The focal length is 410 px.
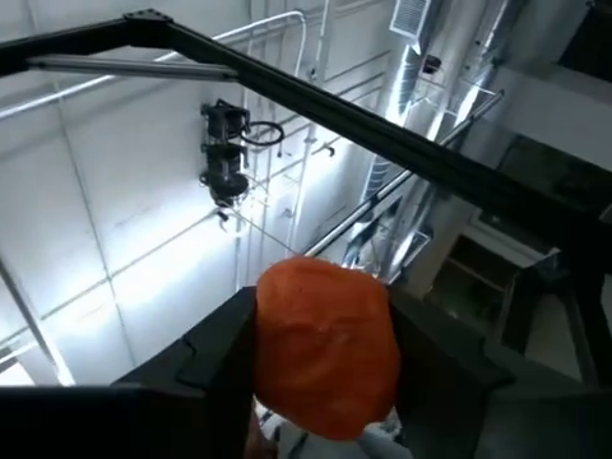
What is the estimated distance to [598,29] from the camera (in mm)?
3661

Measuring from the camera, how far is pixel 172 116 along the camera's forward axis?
228.2 cm

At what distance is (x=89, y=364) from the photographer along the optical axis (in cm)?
267.1

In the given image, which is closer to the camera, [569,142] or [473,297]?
[569,142]

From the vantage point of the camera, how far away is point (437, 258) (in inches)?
189.95

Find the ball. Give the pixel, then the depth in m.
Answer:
(325, 343), 0.088 m

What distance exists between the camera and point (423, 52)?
12.326 feet

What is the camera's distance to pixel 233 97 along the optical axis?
2.586m

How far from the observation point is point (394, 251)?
4489 mm

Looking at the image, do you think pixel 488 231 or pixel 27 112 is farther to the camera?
pixel 488 231

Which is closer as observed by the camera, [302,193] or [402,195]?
[302,193]

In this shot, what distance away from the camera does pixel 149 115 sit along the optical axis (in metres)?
2.156

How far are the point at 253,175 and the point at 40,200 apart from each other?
4.777ft

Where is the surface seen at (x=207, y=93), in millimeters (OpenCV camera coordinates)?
(-586, -801, 2397)

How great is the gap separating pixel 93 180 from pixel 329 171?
85.97 inches

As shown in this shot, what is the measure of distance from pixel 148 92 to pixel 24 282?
3.861 ft

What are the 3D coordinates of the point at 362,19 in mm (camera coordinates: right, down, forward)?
(430, -1615, 3214)

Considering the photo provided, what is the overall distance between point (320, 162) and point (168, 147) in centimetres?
155.3
